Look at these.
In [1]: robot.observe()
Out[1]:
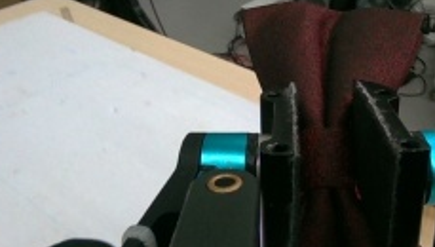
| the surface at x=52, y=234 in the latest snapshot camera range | 329 millimeters |
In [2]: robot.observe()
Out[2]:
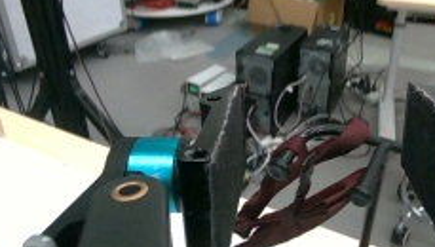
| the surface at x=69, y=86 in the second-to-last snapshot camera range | 481 millimeters |
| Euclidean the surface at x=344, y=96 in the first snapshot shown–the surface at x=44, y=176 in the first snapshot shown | 322 millimeters |
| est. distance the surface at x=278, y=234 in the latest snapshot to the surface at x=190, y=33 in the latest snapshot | 2692 millimeters |
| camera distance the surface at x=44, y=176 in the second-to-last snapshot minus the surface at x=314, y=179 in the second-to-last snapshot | 278 millimeters |
